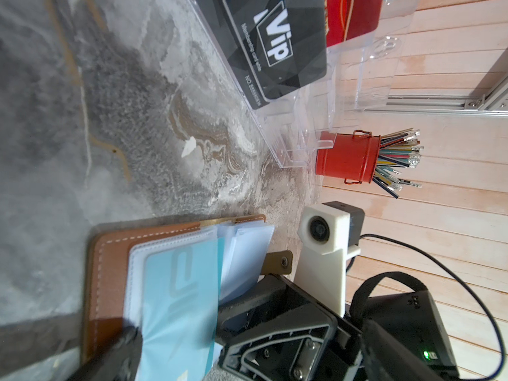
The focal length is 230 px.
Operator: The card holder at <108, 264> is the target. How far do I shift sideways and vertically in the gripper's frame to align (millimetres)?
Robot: 51 mm left, 32 mm up
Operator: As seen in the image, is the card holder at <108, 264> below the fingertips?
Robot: no
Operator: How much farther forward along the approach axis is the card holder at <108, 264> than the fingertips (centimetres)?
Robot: about 0.5 cm
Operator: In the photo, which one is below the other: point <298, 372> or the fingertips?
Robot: point <298, 372>
